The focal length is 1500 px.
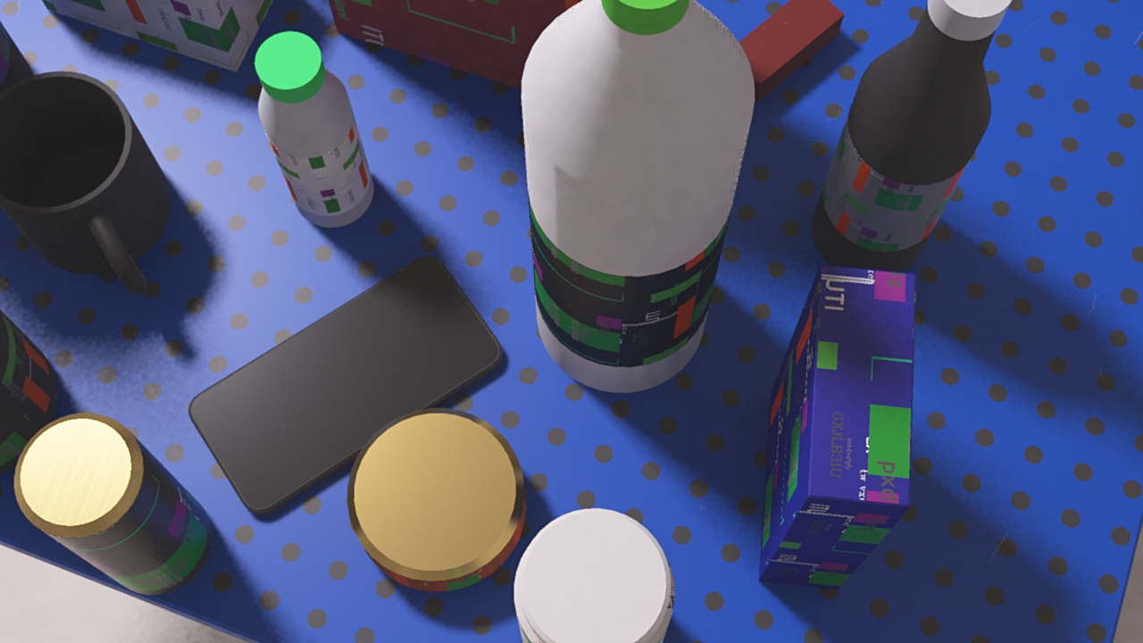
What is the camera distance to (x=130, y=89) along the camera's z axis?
0.830 metres

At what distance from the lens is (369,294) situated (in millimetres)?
777

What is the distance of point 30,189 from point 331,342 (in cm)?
18.8

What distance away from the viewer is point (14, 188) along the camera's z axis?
78.1 centimetres

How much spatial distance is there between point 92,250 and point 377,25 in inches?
7.66

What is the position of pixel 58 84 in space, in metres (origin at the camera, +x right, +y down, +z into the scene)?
(-0.258, -0.119, 0.753)

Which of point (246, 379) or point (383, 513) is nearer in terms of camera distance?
point (383, 513)

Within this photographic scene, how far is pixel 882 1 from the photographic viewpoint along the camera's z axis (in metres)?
0.848

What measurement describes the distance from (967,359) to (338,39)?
0.385 m

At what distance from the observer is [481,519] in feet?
2.319

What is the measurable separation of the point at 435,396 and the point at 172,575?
0.153m

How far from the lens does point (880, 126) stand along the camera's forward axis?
0.656 metres

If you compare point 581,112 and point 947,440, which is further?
point 947,440

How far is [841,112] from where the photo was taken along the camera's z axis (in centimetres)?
82.3

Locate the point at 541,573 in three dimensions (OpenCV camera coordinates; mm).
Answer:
(-12, 102, 607)

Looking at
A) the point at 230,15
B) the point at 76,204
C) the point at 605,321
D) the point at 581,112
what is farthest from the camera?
the point at 230,15

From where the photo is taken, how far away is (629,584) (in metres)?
0.605
